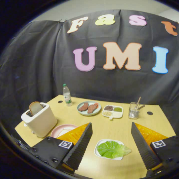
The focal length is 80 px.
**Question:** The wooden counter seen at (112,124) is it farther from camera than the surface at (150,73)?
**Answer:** no

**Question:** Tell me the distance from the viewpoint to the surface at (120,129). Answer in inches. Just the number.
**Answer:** 17.3

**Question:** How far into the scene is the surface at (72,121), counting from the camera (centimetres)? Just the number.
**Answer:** 56.2

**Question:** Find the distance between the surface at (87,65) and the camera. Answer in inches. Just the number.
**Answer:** 34.9

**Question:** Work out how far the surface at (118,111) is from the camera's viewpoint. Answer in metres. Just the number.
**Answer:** 0.621

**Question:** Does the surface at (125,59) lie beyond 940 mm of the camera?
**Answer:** no

